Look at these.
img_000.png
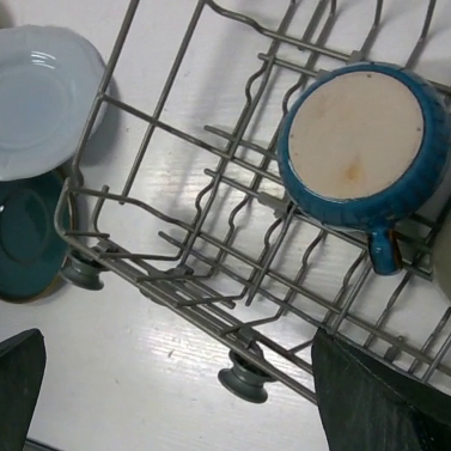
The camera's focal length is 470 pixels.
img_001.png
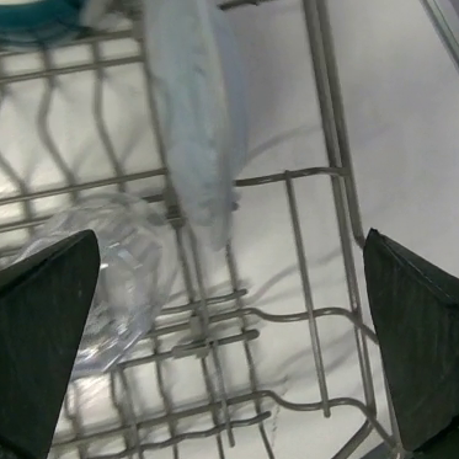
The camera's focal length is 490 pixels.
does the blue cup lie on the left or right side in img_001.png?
left
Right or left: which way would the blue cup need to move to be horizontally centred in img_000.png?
left
